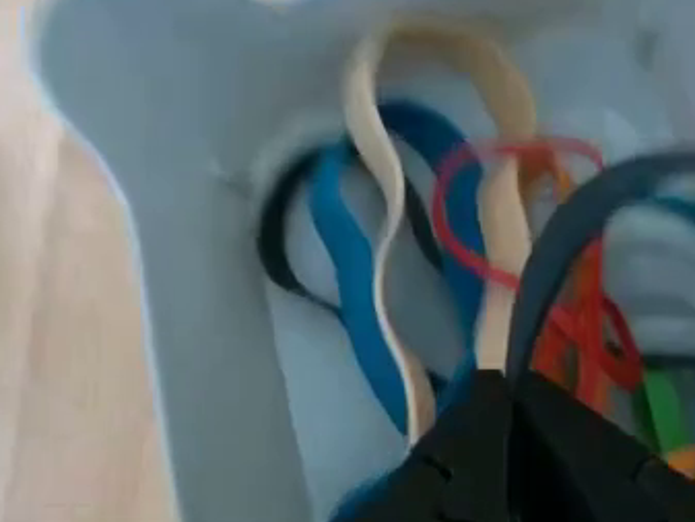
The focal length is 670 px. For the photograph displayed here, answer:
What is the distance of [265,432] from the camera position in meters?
0.180

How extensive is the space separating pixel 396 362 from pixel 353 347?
18 mm

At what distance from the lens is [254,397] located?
180 millimetres

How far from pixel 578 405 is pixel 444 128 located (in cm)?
10.8

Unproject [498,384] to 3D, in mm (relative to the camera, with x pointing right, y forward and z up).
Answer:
(22, 96, -18)

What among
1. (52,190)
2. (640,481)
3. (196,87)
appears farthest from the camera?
(52,190)

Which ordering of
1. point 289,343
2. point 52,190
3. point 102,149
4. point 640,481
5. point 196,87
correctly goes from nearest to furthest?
point 640,481 < point 102,149 < point 196,87 < point 289,343 < point 52,190

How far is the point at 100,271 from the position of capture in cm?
23.4

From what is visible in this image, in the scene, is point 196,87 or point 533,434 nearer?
point 533,434

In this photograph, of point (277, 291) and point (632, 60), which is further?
point (277, 291)

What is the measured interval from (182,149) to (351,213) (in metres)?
0.046

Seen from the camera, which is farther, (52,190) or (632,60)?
(52,190)

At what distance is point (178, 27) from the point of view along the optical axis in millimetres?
162

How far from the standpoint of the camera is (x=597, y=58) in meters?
0.182

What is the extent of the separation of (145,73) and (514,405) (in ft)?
0.397

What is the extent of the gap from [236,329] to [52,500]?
9.5 cm

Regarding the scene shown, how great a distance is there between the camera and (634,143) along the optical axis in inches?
6.92

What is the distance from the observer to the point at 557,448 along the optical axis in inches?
2.90

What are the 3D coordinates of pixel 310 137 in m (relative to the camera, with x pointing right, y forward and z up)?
(-0.010, 0.198, 0.036)

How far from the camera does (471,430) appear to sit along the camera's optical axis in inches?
3.13

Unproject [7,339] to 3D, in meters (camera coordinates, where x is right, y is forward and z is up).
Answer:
(-0.113, 0.242, -0.027)

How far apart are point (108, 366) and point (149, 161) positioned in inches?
3.40

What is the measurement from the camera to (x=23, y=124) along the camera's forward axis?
25.9 centimetres
